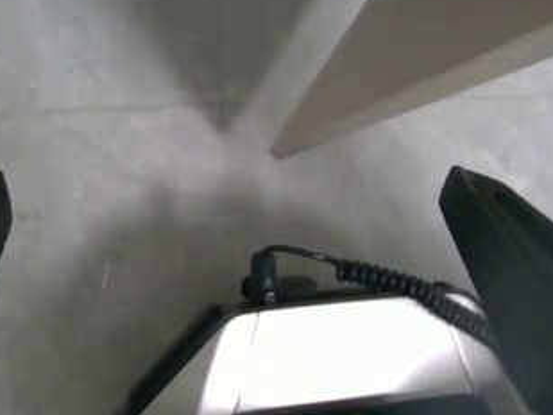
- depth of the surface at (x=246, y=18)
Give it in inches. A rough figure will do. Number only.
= 31
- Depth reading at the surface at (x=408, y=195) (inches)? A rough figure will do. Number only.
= 33
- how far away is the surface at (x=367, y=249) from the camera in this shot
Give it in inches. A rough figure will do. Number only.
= 32
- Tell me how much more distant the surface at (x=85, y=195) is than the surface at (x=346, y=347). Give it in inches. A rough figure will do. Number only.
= 7
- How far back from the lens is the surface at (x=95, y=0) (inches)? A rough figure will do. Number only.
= 28
